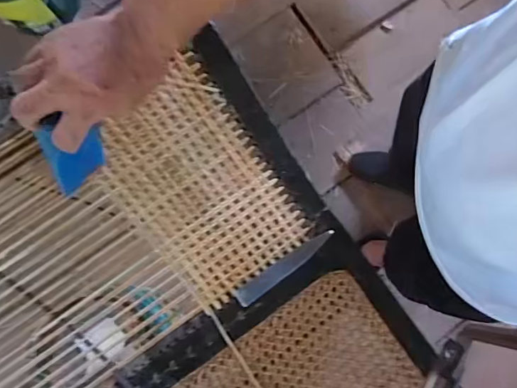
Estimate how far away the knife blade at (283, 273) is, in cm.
56.0
